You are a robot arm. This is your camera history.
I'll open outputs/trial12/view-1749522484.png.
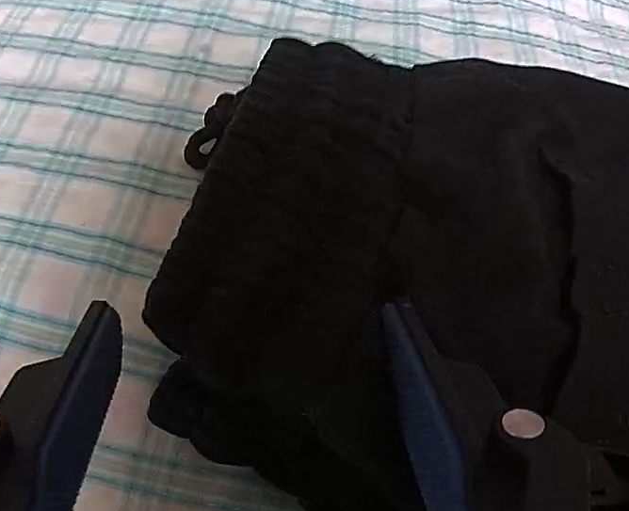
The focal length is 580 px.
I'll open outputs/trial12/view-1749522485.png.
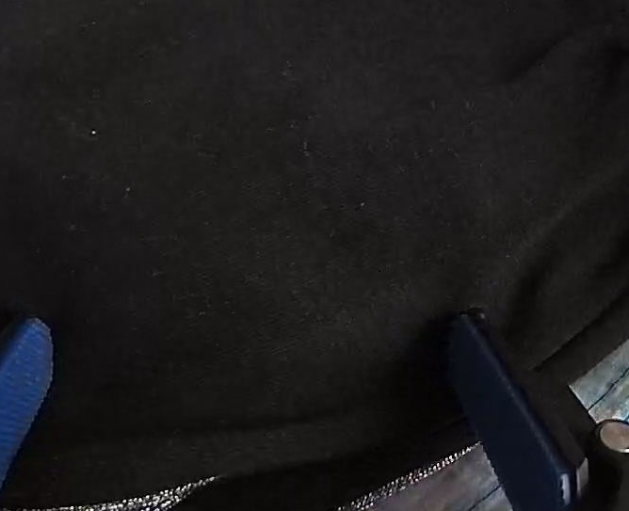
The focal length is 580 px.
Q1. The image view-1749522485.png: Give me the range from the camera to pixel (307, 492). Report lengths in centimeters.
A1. 11.1

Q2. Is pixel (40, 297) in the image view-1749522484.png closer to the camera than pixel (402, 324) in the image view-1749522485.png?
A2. nope

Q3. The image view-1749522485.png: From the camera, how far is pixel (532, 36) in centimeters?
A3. 14.2

